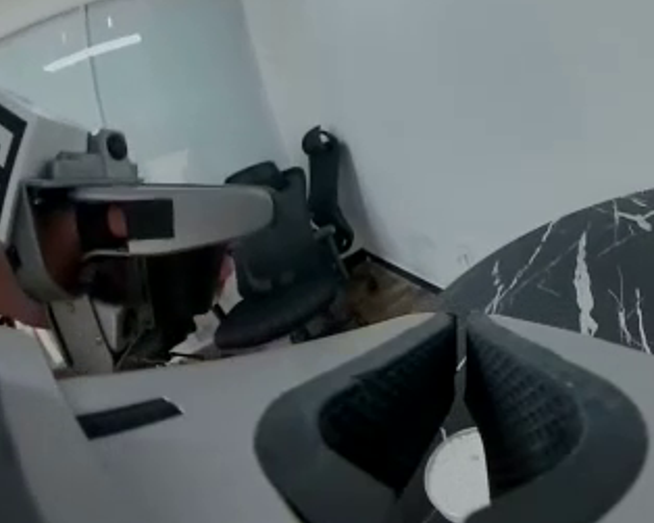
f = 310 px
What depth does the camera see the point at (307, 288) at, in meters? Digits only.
1.590
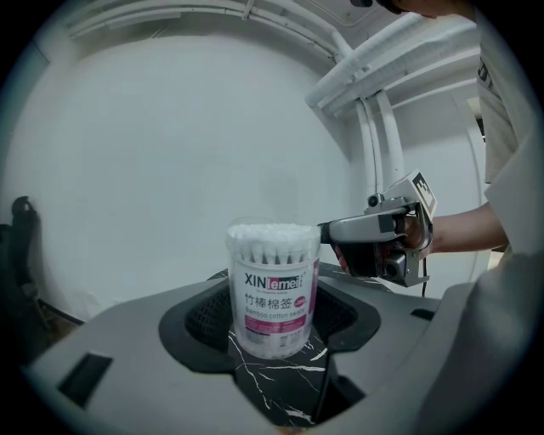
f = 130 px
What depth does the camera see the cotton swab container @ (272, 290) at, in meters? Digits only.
0.055
